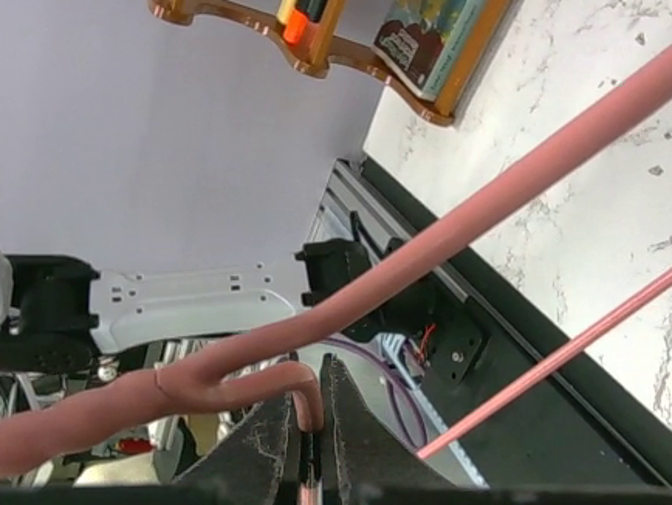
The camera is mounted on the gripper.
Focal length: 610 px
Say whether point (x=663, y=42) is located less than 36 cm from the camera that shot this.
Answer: No.
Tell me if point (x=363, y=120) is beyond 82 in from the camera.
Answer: No.
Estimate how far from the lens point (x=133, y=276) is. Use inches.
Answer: That's 21.6 in.
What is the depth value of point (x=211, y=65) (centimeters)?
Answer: I'd estimate 75.4 cm.
